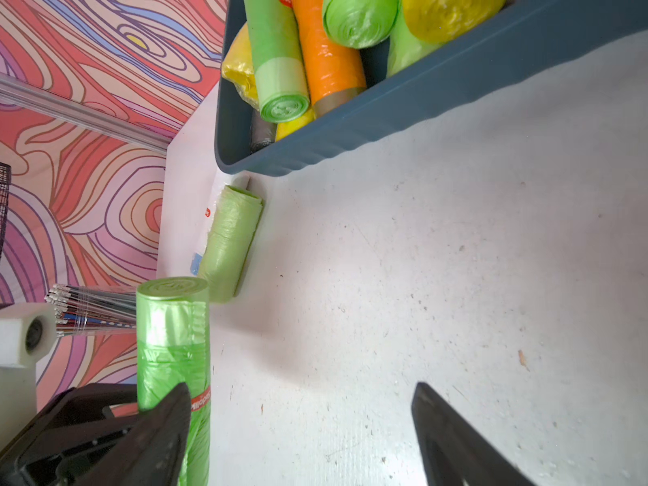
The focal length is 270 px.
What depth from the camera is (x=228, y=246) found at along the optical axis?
1.036 ft

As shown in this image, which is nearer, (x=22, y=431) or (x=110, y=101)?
(x=22, y=431)

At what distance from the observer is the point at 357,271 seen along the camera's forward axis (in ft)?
0.758

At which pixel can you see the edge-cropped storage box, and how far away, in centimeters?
[388, 109], 16.4 centimeters

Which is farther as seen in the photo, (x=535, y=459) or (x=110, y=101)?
(x=110, y=101)

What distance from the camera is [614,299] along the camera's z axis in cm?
13.5

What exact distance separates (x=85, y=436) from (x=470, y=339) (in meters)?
0.237

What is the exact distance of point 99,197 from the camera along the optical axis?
0.605 meters

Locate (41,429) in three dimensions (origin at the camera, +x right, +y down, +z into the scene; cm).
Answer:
(-17.4, 10.8, 15.2)

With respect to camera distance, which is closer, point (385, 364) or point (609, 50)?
point (609, 50)

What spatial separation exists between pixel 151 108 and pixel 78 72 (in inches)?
5.39

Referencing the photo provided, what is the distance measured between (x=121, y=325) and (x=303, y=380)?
421mm

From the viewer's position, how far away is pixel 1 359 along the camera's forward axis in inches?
5.57

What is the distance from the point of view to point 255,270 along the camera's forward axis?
1.094ft

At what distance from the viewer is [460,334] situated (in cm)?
17.4

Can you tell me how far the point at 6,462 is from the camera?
0.136 metres

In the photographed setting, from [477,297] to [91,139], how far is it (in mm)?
825

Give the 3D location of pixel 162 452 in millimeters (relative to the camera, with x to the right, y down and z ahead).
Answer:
(-45, 55, 72)
